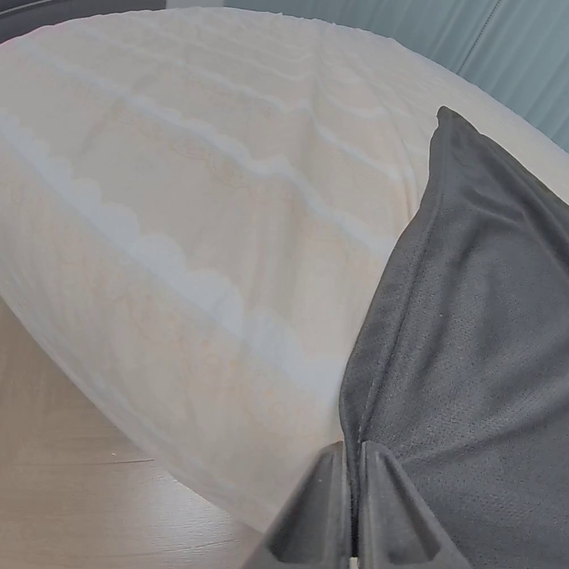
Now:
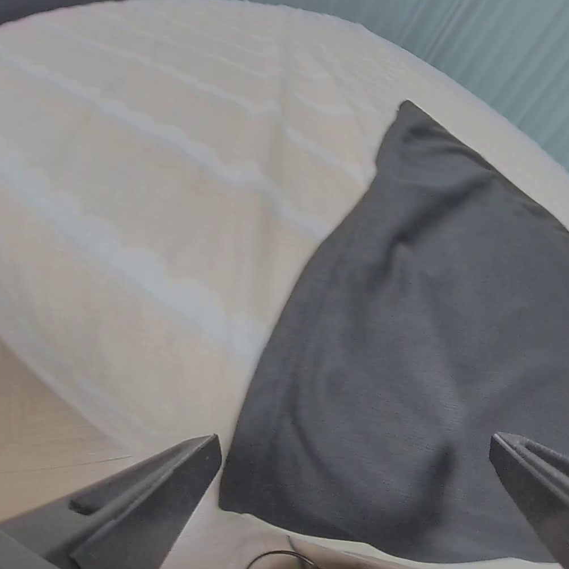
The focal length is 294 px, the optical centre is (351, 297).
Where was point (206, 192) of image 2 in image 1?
[234, 183]
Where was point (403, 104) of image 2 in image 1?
[441, 110]
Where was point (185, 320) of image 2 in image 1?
[200, 313]
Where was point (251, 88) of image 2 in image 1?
[284, 90]
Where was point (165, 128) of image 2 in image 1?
[195, 123]
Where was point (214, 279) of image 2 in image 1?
[236, 271]
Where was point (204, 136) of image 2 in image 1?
[235, 130]
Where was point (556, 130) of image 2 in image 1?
out of view
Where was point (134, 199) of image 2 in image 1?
[158, 187]
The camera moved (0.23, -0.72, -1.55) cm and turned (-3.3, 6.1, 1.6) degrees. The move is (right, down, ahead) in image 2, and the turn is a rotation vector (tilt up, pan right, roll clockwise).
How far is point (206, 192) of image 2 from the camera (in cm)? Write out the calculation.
Same point in image 1: (234, 183)
Lens distortion: too large to triangulate
Depth ~ 13.8 cm
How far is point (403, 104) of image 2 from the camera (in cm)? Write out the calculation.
Same point in image 1: (441, 110)
Lens distortion: too large to triangulate
Depth ~ 33.7 cm
